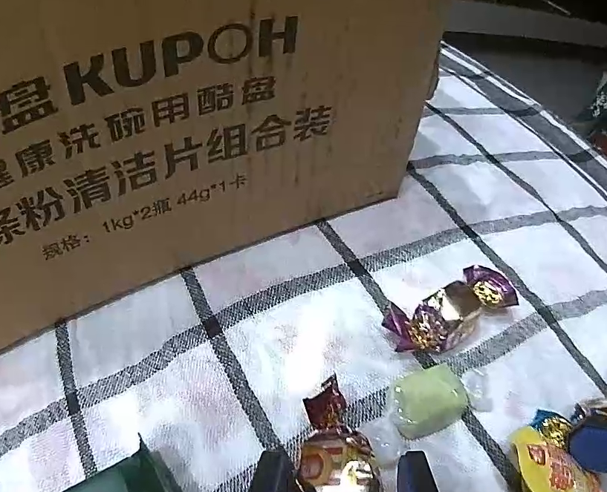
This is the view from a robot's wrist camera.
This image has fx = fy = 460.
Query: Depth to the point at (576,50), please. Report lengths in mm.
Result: 2648 mm
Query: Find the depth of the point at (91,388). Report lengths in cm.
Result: 13.9 cm
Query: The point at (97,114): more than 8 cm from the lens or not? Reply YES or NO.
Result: YES
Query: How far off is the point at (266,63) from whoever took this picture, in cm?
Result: 12.8 cm
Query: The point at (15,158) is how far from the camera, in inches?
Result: 4.1 in
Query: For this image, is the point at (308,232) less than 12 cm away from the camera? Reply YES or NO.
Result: NO
